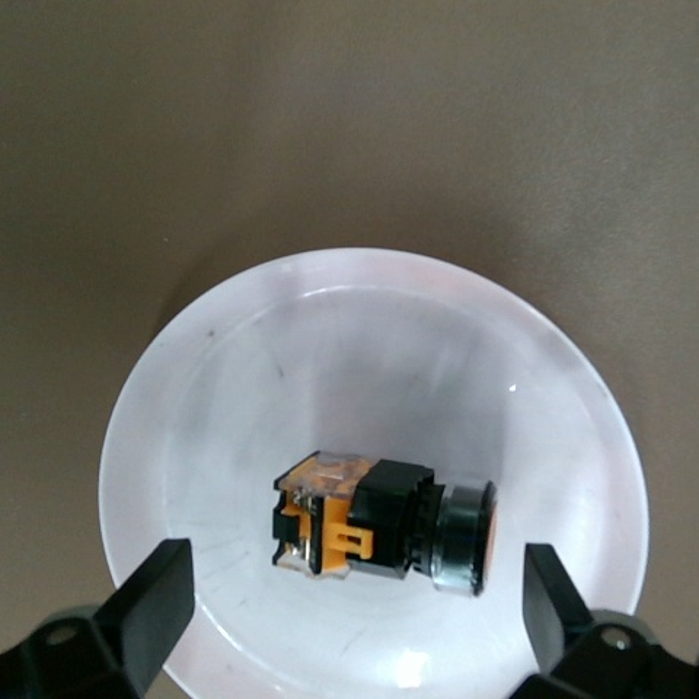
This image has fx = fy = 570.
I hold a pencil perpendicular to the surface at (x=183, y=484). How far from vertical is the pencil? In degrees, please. 4
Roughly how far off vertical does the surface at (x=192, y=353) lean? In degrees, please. 62
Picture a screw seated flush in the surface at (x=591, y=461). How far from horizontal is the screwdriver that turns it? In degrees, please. 72
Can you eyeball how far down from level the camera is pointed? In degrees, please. 75
